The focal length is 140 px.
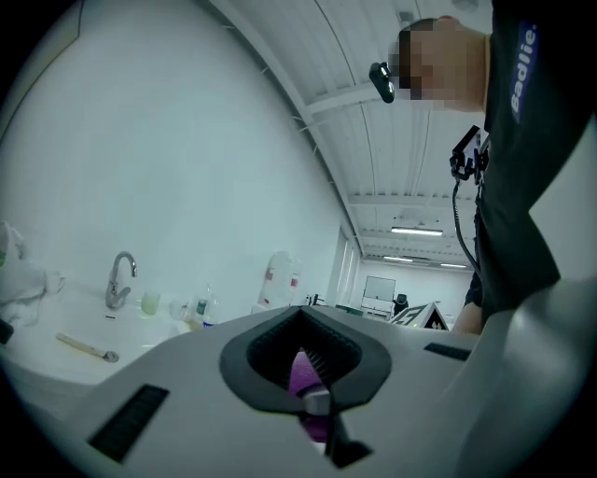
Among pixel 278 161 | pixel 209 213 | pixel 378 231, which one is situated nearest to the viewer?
pixel 209 213

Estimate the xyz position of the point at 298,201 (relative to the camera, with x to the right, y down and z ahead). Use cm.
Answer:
(-0.8, -41.0, 151.5)

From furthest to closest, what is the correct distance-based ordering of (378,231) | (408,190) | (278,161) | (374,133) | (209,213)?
(378,231) → (408,190) → (374,133) → (278,161) → (209,213)

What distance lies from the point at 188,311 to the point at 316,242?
165.7cm

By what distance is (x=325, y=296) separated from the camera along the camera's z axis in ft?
8.037

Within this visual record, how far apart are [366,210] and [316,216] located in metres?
1.710

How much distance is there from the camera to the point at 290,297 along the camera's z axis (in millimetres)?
1116

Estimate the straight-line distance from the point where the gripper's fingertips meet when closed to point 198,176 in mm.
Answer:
885

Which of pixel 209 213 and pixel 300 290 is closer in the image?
pixel 209 213

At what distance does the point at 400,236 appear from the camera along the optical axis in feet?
11.183

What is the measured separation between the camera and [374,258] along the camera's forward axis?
4.675 m

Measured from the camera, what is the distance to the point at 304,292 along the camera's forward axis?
69.43 inches

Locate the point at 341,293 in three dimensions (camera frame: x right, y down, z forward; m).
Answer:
(1.215, 1.559, 3.736)

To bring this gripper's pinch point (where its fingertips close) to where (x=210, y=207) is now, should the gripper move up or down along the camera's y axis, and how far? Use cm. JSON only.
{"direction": "up", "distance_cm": 23.5}

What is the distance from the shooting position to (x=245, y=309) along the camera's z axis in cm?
99.3

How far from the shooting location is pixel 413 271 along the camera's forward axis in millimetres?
3914

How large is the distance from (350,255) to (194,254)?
390.3 cm

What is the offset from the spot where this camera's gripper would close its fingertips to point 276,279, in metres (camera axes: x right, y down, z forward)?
(-0.185, 0.275, 0.981)

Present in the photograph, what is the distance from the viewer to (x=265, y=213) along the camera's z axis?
112.0 centimetres

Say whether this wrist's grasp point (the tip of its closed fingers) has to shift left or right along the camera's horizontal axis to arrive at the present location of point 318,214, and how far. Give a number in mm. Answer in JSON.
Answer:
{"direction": "right", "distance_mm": 274}

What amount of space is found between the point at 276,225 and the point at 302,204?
1.667 ft

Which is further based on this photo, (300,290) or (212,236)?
(300,290)

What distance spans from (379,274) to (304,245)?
402.2 centimetres

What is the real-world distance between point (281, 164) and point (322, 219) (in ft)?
3.556

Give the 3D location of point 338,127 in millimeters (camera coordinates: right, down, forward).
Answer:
(493, -1393, 1464)

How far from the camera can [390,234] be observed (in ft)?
11.551
